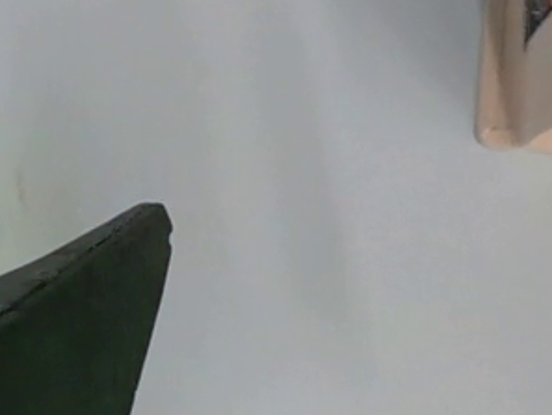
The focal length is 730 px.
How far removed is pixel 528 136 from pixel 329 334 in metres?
0.159

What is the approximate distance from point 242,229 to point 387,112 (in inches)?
4.32

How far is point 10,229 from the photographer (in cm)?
40.6

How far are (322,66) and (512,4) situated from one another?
12.8 centimetres

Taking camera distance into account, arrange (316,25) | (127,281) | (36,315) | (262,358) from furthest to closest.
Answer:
1. (316,25)
2. (262,358)
3. (127,281)
4. (36,315)

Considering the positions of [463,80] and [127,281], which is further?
[463,80]

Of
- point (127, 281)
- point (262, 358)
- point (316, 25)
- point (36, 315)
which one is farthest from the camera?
point (316, 25)

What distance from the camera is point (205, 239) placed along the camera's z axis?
41.2cm

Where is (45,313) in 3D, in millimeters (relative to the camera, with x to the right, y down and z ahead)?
(-30, 14, 104)

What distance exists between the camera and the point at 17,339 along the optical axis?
0.097m

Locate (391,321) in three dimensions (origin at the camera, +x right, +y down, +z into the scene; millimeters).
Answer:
(66, 63, 413)

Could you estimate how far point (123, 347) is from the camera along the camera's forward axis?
13.2 centimetres

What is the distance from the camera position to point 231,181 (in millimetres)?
417

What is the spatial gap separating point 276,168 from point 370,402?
0.139 m

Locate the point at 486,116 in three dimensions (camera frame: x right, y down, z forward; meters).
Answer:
(0.129, -0.055, 0.430)

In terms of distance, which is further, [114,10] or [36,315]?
[114,10]

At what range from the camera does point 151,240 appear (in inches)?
5.71

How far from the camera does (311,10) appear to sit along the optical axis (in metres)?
0.435

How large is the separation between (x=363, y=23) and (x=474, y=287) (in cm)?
17.3

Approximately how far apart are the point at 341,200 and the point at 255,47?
103 millimetres

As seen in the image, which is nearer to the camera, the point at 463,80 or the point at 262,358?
the point at 262,358

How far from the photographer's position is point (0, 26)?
0.421 meters

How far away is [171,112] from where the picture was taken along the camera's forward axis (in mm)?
421
